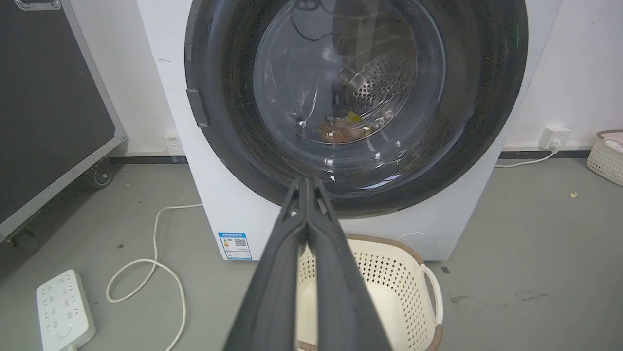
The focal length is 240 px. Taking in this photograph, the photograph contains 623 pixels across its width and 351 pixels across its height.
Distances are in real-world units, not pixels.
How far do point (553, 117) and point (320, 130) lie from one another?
3.689 ft

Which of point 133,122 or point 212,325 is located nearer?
point 212,325

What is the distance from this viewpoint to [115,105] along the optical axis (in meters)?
0.987

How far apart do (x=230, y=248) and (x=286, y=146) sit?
0.335 meters

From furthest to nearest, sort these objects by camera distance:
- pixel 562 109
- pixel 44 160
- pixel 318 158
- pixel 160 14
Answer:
pixel 562 109 → pixel 44 160 → pixel 318 158 → pixel 160 14

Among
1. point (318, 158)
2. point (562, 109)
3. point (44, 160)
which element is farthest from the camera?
point (562, 109)

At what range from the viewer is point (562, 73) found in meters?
0.847

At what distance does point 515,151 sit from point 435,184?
0.906m

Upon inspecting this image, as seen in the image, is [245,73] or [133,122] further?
[133,122]

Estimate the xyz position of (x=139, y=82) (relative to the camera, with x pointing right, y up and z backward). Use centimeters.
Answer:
(-68.3, 35.4, -93.1)

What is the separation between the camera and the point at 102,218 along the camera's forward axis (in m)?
0.857

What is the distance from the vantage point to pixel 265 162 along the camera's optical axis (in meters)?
0.435

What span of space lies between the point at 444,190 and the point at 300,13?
427mm

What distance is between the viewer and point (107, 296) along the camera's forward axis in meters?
0.605

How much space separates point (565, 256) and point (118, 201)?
1541mm

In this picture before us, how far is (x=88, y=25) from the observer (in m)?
0.810

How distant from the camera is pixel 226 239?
0.596 m

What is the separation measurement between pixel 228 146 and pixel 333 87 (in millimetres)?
212

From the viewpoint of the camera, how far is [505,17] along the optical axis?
0.283 m

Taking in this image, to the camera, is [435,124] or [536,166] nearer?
[435,124]

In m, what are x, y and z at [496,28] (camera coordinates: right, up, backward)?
(0.242, 0.185, -0.294)

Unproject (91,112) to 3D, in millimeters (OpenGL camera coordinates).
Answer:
(-854, 227, -894)

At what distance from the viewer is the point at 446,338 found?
50.2 centimetres
